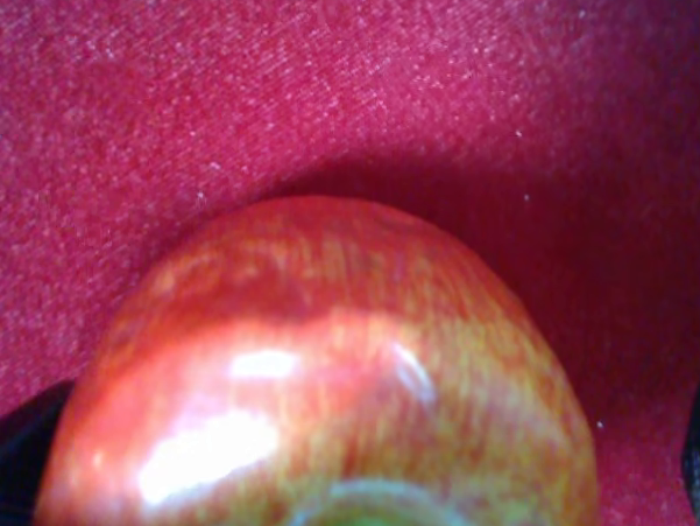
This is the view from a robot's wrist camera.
Need the left-right offset of the apple at (326, 363) wrt the fingertips.
0.4 inches to the left, more or less.
How far above or below the gripper's pointing line is the apple at (326, 363) in the wrist camera image?
A correction of 1.4 inches up.
